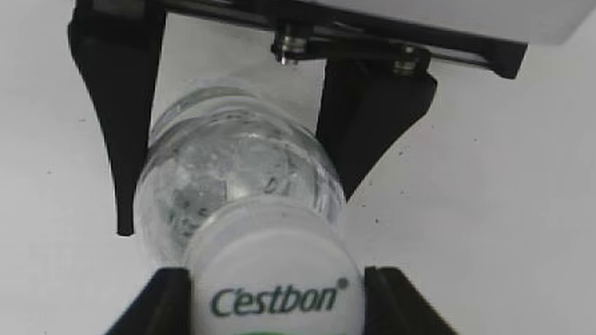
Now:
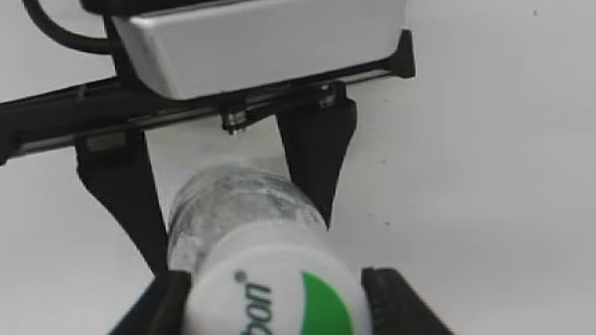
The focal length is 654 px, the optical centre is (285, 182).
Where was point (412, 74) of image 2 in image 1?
[511, 75]
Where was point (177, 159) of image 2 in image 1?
[187, 62]
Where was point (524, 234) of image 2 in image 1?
[517, 288]
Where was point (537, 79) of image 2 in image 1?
out of view
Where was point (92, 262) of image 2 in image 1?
[43, 136]
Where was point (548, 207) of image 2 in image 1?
[553, 270]
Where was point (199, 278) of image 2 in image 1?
moved
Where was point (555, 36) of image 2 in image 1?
out of view
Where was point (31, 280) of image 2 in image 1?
out of view
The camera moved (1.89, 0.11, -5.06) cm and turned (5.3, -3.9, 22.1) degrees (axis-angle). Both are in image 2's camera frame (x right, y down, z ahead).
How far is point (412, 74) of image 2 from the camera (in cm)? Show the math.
In image 1: (511, 75)
Lens distortion: small
Corrected for the turn = (511, 75) rotated by (-5.3, 3.9, -22.1) degrees = (510, 47)
Shift in x = 510 - 412 = 98 px
Pixels from centre = 510 - 285 = 225 px
Depth = (focal length * move right - pixels from centre * move ahead) / shift = (654 * 1.89 - 225 * (-5.06)) / 98 = (1236.06 - (-1138.5)) / 98 = 2374.56 / 98 = 24.2 cm
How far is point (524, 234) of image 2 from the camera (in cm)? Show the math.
In image 1: (517, 288)
Lens distortion: small
Corrected for the turn = (517, 288) rotated by (-5.3, 3.9, -22.1) degrees = (607, 245)
Shift in x = 607 - 524 = 83 px
Pixels from centre = 607 - 285 = 322 px
Depth = (focal length * move right - pixels from centre * move ahead) / shift = (654 * 1.89 - 322 * (-5.06)) / 83 = (1236.06 - (-1629.32)) / 83 = 2865.38 / 83 = 34.5 cm
